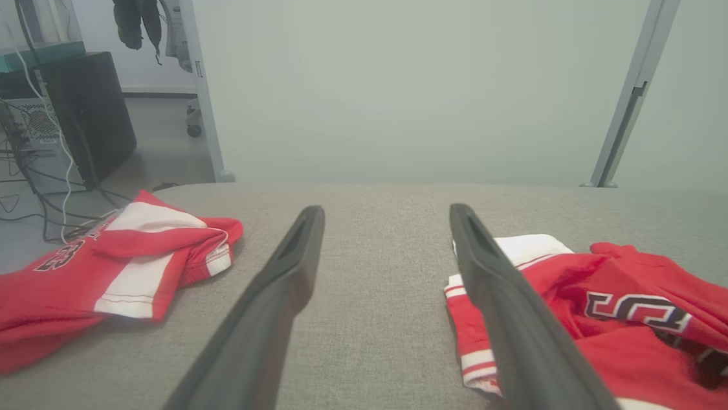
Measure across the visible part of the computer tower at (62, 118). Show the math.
True size: about 45.4 cm
Opposite edges: (46, 63), (83, 188)
Size in the image = sqrt((83 - 46)^2 + (188 - 63)^2) = 130 px
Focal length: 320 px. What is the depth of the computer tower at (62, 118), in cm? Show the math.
Distance = focal length * true size / size in the image = 320 * 45.4 / 130 = 111.8 cm
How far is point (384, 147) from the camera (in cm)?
79.6
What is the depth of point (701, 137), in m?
0.798
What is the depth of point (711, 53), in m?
0.699
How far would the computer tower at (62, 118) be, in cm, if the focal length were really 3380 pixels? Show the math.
Distance = focal length * true size / size in the image = 3380 * 45.4 / 130 = 1180.4 cm
